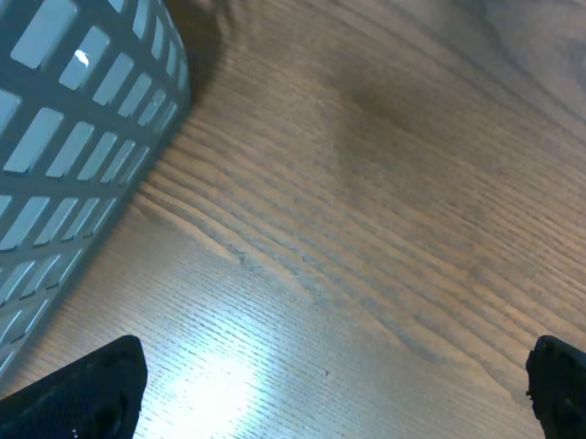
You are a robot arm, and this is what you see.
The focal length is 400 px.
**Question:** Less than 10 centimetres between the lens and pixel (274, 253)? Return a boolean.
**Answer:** false

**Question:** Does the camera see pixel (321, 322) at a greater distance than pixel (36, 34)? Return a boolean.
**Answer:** true

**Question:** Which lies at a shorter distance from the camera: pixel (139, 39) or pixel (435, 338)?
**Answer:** pixel (139, 39)

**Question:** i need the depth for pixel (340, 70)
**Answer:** 29.1 centimetres

